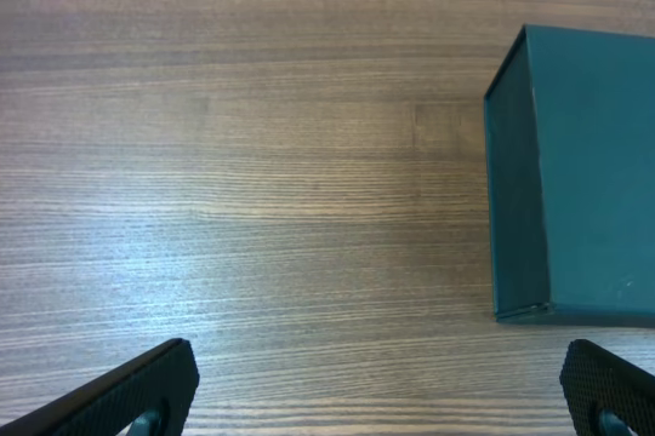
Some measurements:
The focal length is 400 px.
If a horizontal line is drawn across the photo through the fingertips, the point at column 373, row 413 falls below it.
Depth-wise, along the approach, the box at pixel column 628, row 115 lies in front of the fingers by 0.168 meters.
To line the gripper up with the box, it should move 0.149 meters right and 0.025 meters up.
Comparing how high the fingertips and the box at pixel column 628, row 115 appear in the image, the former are lower.
